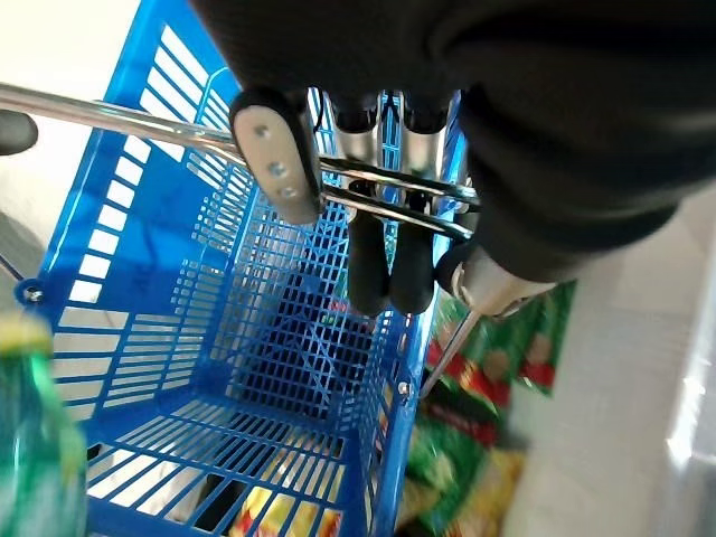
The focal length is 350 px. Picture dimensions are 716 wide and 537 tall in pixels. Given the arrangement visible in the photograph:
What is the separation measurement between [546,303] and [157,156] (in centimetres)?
58.8

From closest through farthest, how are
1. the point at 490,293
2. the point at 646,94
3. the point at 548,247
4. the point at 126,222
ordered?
the point at 646,94, the point at 548,247, the point at 490,293, the point at 126,222

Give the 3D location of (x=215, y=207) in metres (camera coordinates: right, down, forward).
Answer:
(-0.176, -0.095, 0.411)

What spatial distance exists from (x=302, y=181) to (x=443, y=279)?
0.196 feet

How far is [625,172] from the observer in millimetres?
53

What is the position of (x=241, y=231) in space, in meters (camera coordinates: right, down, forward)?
(-0.168, -0.077, 0.471)

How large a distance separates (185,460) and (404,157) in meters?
0.303

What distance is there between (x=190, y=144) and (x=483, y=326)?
534 millimetres

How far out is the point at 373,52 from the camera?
0.202 ft

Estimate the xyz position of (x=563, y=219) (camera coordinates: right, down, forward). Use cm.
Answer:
(3.6, -1.3, 6.5)

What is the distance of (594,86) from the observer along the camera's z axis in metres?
0.046

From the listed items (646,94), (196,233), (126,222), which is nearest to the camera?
(646,94)

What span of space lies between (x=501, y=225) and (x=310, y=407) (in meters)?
0.435

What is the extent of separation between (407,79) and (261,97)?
3.2 cm

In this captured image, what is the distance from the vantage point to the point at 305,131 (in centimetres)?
8.6

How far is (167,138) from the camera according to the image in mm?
130

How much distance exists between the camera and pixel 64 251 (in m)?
0.246

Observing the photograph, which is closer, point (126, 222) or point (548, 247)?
point (548, 247)

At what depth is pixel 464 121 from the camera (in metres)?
0.065

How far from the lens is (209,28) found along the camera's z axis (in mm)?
64

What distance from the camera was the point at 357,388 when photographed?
46.0cm

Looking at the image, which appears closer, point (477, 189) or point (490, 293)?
point (477, 189)

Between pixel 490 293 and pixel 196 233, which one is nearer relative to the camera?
pixel 490 293
